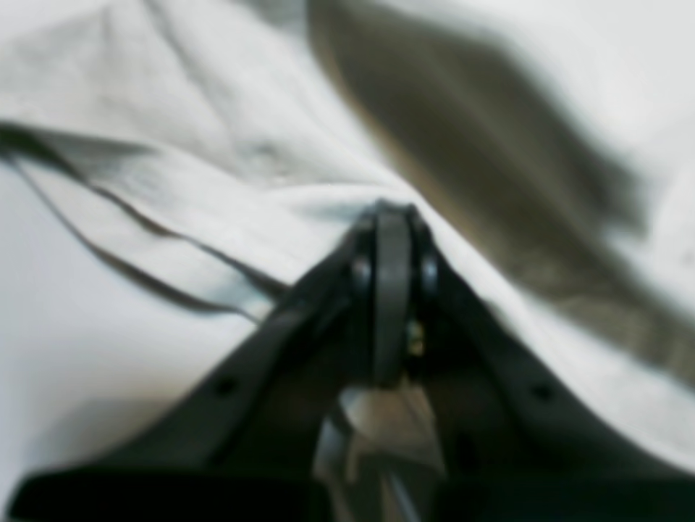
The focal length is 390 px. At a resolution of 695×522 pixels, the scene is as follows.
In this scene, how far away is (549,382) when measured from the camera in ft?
0.205

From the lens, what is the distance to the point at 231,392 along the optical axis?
2.52 inches

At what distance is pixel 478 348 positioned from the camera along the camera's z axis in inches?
2.78

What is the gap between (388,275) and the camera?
9.4cm

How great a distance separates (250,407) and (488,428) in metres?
0.039

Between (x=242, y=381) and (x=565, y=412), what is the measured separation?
5.1 centimetres

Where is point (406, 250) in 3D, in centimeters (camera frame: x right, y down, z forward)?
(1.5, -0.3, 9.7)

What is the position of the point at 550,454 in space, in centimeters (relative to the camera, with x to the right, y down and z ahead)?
(2.7, 2.6, 5.0)

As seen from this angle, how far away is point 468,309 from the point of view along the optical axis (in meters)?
0.080

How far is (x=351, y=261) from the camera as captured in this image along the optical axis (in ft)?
0.314

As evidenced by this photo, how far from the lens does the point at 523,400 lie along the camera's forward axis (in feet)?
0.195

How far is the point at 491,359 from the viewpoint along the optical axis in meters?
0.068

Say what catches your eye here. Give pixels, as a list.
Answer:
- t-shirt [165,130]
